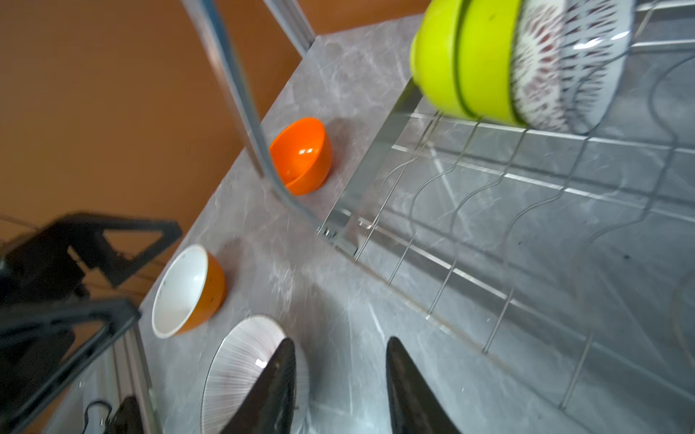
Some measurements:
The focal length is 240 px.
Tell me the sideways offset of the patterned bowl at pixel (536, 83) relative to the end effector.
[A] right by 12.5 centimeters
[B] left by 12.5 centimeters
A
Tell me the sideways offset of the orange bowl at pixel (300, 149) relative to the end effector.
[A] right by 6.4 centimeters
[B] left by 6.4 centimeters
B
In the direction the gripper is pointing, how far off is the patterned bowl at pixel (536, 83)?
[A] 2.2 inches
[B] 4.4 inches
B
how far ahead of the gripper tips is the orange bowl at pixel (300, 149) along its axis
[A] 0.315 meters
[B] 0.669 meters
A
